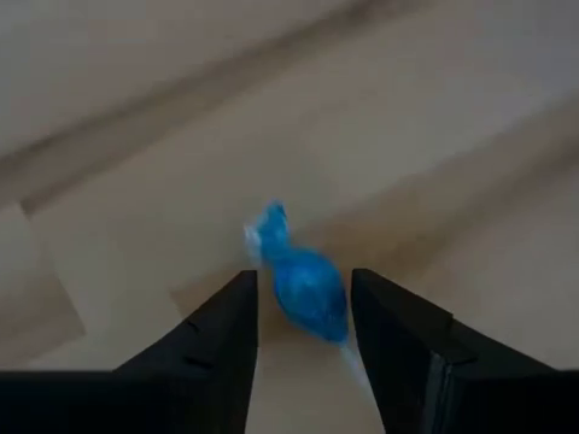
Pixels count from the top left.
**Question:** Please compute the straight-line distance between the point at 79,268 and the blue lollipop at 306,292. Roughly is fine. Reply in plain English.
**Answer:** Straight-line distance, the point at 79,268 to the blue lollipop at 306,292: 7 cm.

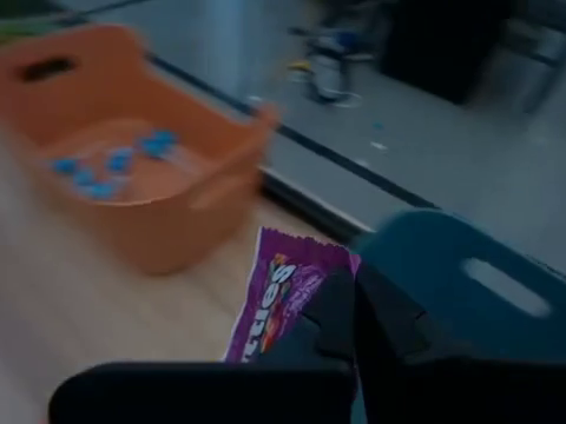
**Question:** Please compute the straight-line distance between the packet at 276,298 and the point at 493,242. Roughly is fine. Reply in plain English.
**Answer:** Straight-line distance, the packet at 276,298 to the point at 493,242: 21 cm.

